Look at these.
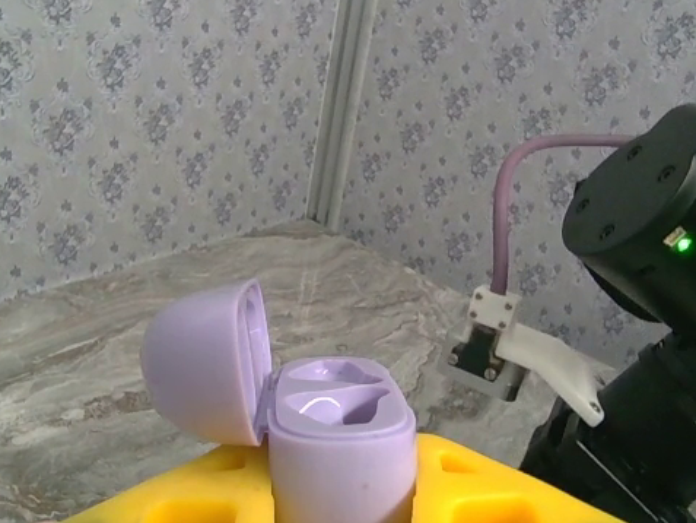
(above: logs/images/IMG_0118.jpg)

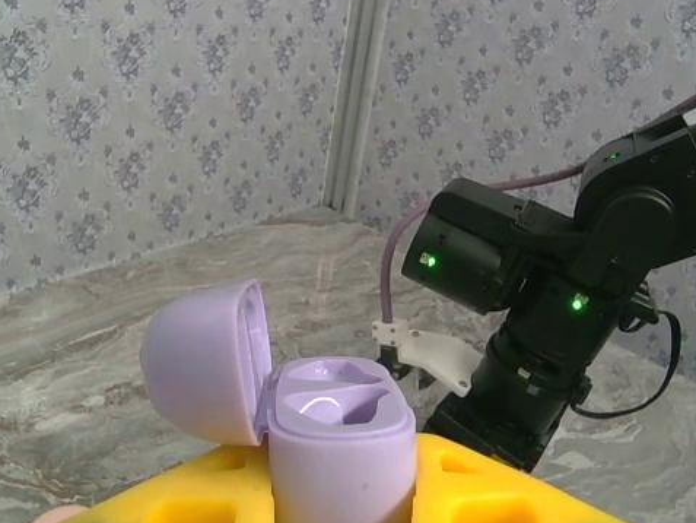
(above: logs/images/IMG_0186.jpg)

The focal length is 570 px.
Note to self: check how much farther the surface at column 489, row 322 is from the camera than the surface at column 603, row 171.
The surface at column 489, row 322 is farther from the camera than the surface at column 603, row 171 by 41.9 cm.

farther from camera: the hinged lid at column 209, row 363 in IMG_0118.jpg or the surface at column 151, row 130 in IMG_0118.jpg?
In terms of distance to the camera, between the hinged lid at column 209, row 363 in IMG_0118.jpg and the surface at column 151, row 130 in IMG_0118.jpg the larger belongs to the surface at column 151, row 130 in IMG_0118.jpg.

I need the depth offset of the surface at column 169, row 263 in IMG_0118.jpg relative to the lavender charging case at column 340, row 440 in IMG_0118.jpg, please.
The surface at column 169, row 263 in IMG_0118.jpg sits deeper in the scene than the lavender charging case at column 340, row 440 in IMG_0118.jpg, by 64.1 cm.

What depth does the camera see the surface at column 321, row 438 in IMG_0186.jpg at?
The distance from the camera to the surface at column 321, row 438 in IMG_0186.jpg comes out to 7.2 cm.

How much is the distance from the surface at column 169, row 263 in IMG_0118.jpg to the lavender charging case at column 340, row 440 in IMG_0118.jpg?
In the real scene, the surface at column 169, row 263 in IMG_0118.jpg and the lavender charging case at column 340, row 440 in IMG_0118.jpg are separated by 67.9 cm, point to point.

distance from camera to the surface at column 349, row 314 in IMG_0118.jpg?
Seen from the camera, the surface at column 349, row 314 in IMG_0118.jpg lies at a depth of 68.5 cm.

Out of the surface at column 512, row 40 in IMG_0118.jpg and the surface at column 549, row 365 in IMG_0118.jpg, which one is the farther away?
Comparing the surface at column 512, row 40 in IMG_0118.jpg with the surface at column 549, row 365 in IMG_0118.jpg, the object at greater depth is the surface at column 512, row 40 in IMG_0118.jpg.

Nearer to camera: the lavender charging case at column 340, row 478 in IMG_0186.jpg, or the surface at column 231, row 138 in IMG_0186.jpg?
From the camera's viewpoint, the closer of the lavender charging case at column 340, row 478 in IMG_0186.jpg and the surface at column 231, row 138 in IMG_0186.jpg is the lavender charging case at column 340, row 478 in IMG_0186.jpg.

